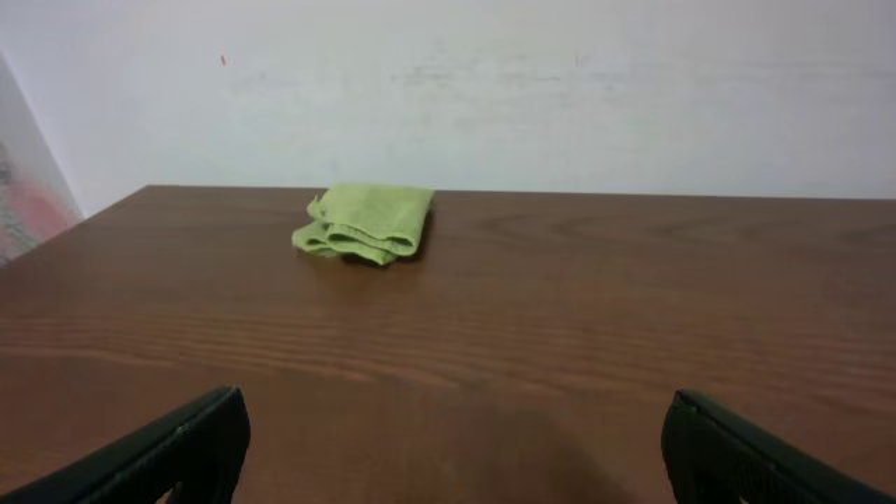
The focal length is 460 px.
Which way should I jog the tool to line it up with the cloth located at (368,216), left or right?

left

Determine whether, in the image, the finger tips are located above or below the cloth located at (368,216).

below

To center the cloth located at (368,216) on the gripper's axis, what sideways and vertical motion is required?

left by 3.4 in / down by 4.1 in

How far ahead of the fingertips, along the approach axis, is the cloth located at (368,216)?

around 14.7 in

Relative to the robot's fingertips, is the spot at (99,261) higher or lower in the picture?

higher

